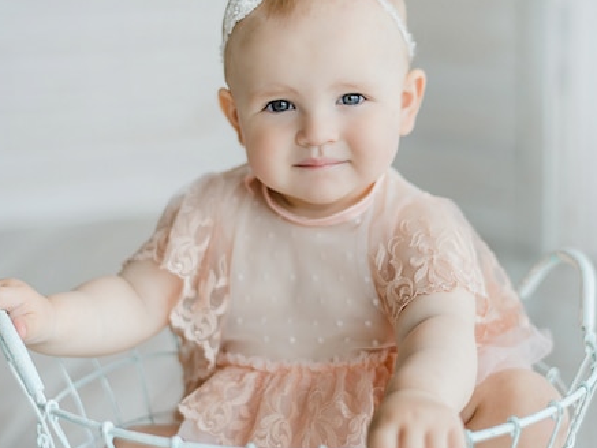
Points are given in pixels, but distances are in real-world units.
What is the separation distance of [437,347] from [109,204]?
49.5 inches

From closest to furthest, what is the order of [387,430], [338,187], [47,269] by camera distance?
[387,430]
[338,187]
[47,269]

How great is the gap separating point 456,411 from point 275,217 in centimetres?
33

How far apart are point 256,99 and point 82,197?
3.63ft

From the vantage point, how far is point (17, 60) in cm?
190

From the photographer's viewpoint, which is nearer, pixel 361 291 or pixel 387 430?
pixel 387 430

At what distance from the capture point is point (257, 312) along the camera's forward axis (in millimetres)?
1113

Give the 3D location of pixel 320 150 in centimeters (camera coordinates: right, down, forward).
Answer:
(2, -7, 101)

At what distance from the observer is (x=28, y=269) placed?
189cm

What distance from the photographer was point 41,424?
2.90 feet

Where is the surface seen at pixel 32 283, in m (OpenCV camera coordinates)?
(-0.44, 0.10, 1.83)

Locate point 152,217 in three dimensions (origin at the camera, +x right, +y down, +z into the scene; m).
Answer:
(-0.27, -0.01, 2.08)

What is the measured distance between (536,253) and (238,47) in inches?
42.9

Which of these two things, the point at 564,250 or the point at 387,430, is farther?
the point at 564,250

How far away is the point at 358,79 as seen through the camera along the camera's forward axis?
1.00 metres

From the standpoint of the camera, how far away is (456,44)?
6.32 ft

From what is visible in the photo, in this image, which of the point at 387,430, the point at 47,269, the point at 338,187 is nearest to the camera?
the point at 387,430

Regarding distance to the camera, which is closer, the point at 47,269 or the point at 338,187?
the point at 338,187

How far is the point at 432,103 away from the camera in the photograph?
199cm

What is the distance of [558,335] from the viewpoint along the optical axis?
1670mm

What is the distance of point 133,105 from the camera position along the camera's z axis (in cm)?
201

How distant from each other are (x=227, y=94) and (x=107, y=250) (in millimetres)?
882

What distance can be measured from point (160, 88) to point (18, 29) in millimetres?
278
